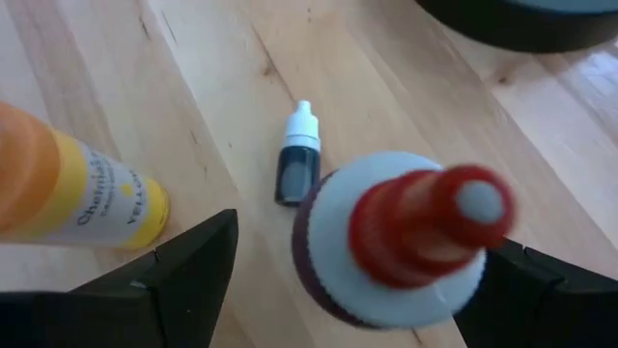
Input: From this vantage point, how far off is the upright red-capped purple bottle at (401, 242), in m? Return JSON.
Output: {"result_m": 0.039}
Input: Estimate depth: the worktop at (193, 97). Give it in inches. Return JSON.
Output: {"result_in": 6.3}
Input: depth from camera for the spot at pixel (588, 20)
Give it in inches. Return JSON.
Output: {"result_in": 5.5}
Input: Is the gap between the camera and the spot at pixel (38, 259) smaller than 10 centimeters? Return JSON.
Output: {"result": false}
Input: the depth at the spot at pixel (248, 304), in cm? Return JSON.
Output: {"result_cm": 13.3}
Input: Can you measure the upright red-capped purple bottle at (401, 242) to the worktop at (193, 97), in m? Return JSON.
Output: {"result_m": 0.148}
